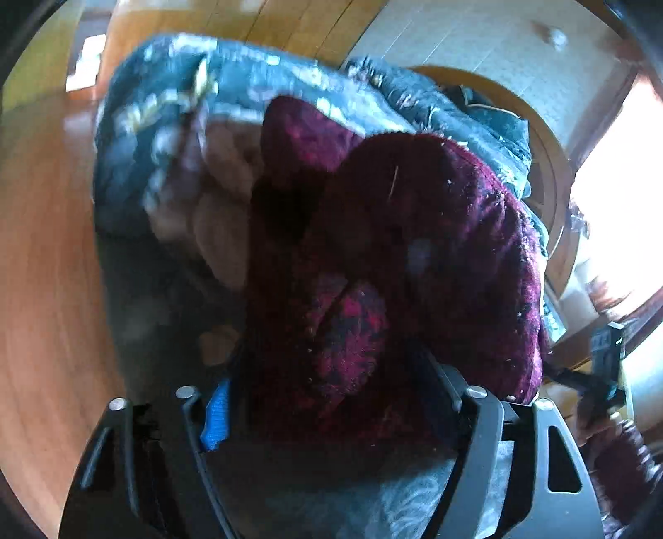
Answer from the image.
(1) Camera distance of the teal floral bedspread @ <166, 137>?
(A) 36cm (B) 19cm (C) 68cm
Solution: (B)
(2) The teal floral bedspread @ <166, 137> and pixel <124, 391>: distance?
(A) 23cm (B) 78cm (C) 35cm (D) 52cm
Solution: (A)
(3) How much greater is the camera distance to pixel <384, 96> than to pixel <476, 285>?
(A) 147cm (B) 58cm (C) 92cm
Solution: (C)
